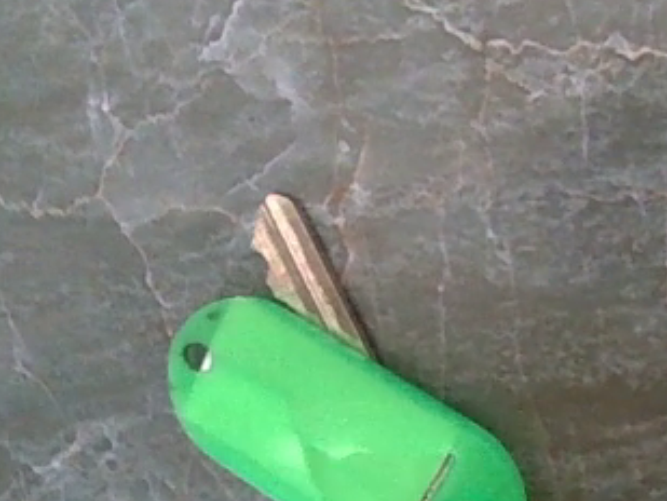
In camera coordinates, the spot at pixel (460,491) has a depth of 9 centimeters.
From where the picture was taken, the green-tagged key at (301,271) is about 10 centimeters away.
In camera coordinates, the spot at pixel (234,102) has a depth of 11 centimeters.
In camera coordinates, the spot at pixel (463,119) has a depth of 10 centimeters.
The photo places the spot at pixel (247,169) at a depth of 11 centimeters.
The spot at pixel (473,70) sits 9 centimeters from the camera.
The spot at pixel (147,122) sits 11 centimeters from the camera.
